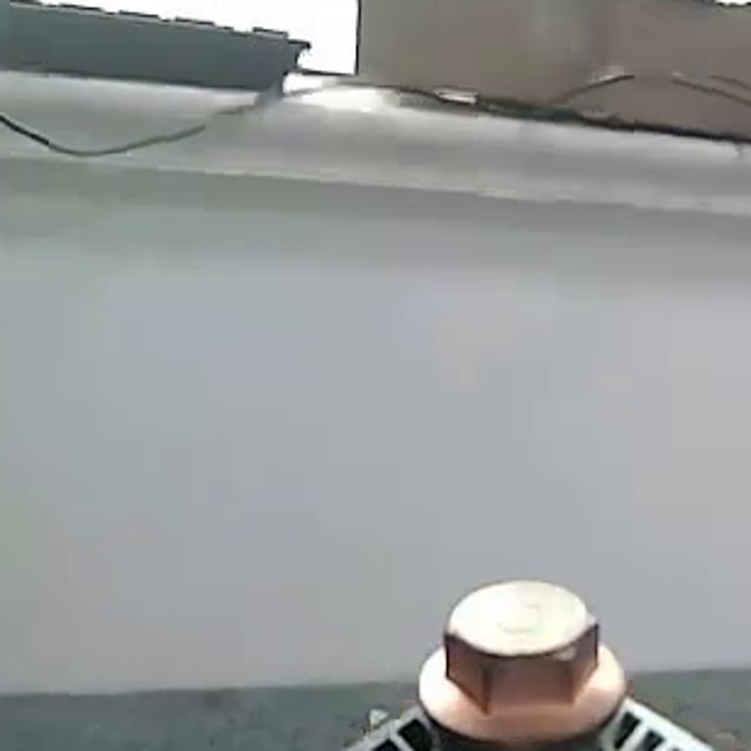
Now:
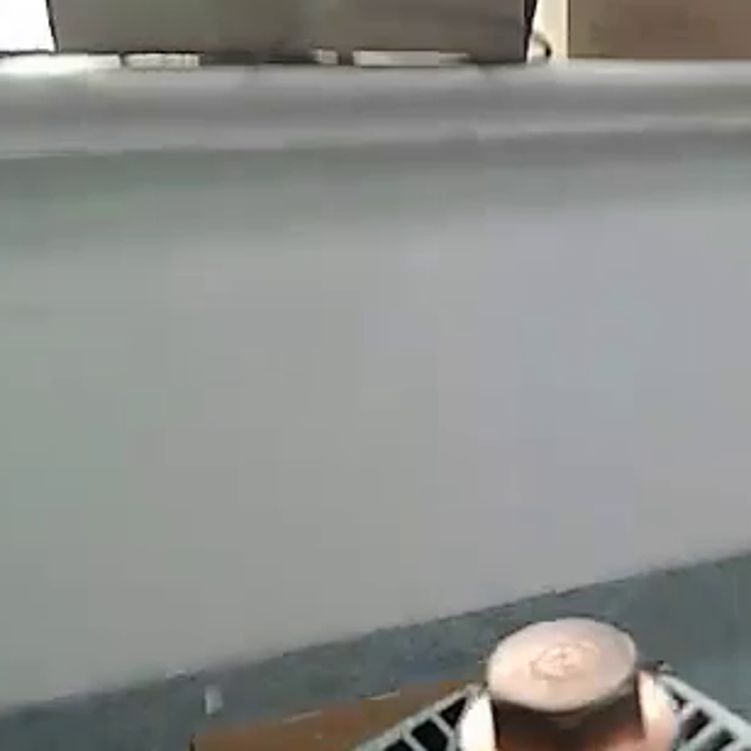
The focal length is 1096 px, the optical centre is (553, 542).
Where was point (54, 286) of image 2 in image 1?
[313, 303]
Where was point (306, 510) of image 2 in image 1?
[490, 539]
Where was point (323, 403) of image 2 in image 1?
[525, 444]
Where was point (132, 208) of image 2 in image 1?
[395, 243]
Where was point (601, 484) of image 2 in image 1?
out of view
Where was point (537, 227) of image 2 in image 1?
out of view
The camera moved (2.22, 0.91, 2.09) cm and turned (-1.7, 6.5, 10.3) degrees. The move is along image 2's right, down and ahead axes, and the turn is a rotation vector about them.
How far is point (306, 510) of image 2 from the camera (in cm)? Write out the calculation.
Match in image 1: (490, 539)
Lens distortion: small
Without the rotation = (490, 539) rotated by (1.7, -6.5, -10.3) degrees = (362, 529)
Disparity in x = 362 - 306 = 56 px
Pixels from centre = 362 - 553 = -191 px
Depth = (focal length * move right - pixels from centre * move ahead) / disparity = (1096 * 2.22 - (-191) * 2.09) / 56 = (2433.12 - (-399.19)) / 56 = 2832.31 / 56 = 50.6 cm
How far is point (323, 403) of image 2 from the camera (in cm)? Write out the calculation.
Match in image 1: (525, 444)
Lens distortion: small
Without the rotation = (525, 444) rotated by (1.7, -6.5, -10.3) degrees = (380, 428)
Disparity in x = 380 - 323 = 57 px
Pixels from centre = 380 - 553 = -173 px
Depth = (focal length * move right - pixels from centre * move ahead) / disparity = (1096 * 2.22 - (-173) * 2.09) / 57 = (2433.12 - (-361.57)) / 57 = 2794.69 / 57 = 49.0 cm
